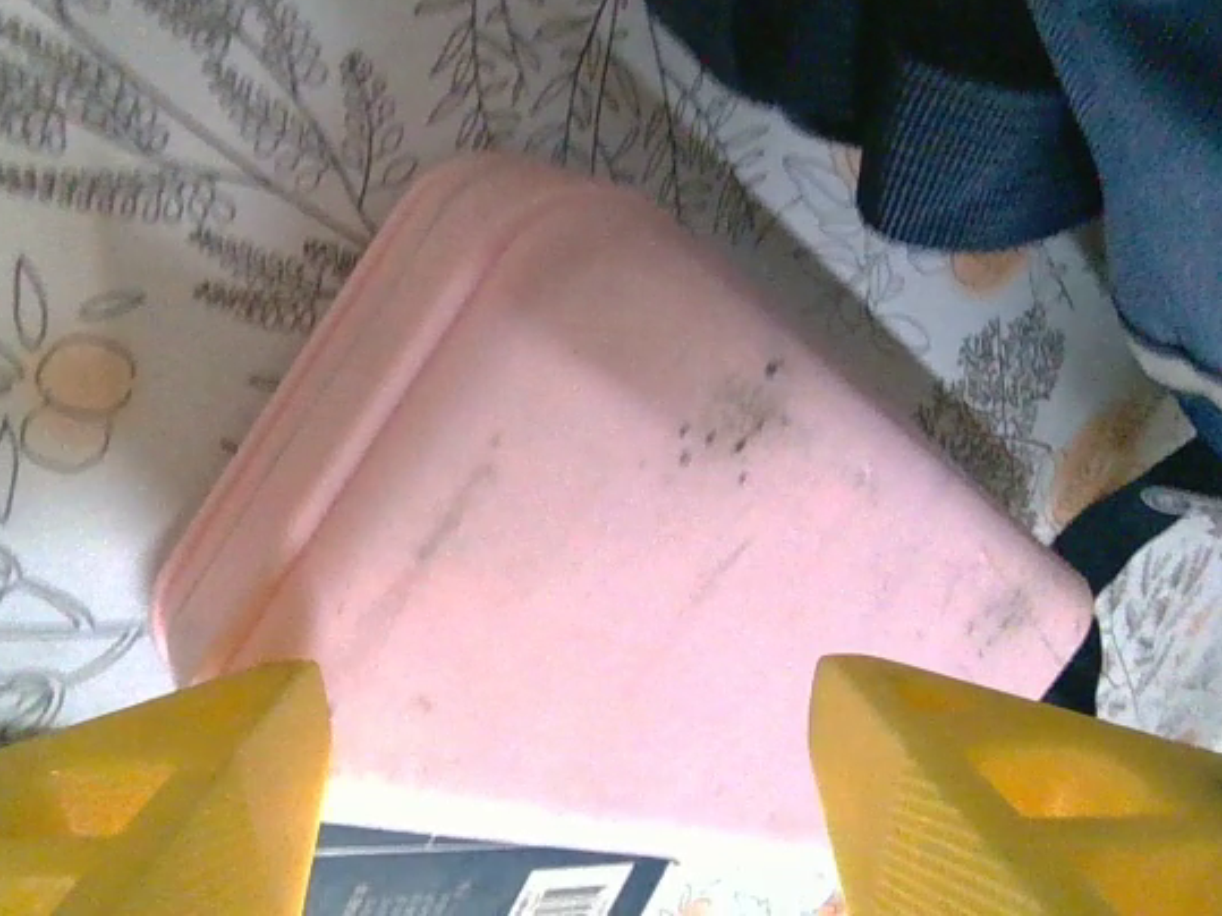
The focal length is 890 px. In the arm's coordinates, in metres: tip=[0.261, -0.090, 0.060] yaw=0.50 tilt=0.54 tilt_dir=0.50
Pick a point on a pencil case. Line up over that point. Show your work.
Pencil case: at (615, 531)
Spot straight below the gripper: (491, 598)
Gap right in the picture ≈ 0.018 m
Gap up in the picture ≈ 0.002 m
Picture right, in the arm's axes = (cos(yaw), sin(yaw)) = (cos(0.50), sin(0.50)) = (0.878, 0.479)
Picture up, in the arm's axes = (-sin(yaw), cos(yaw)) = (-0.479, 0.878)
Move = gap right × picture right + gap up × picture up = 0.018 × (0.878, 0.479) + 0.002 × (-0.479, 0.878) = (0.015, 0.010) m
Goal = tip + move = (0.261, -0.090) + (0.015, 0.010) = (0.276, -0.080) m
Length of the move = √(0.015² + 0.010²) = 0.018 m
Lined up before moving (within 0.02 m)? 0.018 < 0.02, so yes
